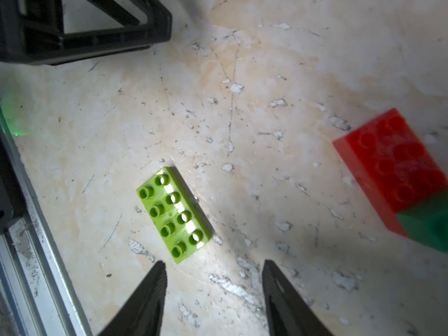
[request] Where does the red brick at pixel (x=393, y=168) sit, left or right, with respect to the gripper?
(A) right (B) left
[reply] (A) right
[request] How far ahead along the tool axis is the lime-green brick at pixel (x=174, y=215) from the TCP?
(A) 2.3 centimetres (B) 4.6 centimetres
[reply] (B) 4.6 centimetres
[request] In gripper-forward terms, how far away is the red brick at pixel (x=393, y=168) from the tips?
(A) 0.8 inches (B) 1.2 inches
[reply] (B) 1.2 inches
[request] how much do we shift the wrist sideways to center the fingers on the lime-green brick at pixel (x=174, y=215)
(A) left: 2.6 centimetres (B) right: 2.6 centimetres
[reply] (A) left: 2.6 centimetres
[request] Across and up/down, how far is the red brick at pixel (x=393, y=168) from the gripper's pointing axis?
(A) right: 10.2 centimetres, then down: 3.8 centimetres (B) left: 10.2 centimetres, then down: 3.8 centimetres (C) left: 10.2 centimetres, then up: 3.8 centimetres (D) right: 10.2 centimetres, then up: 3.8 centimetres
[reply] (D) right: 10.2 centimetres, then up: 3.8 centimetres
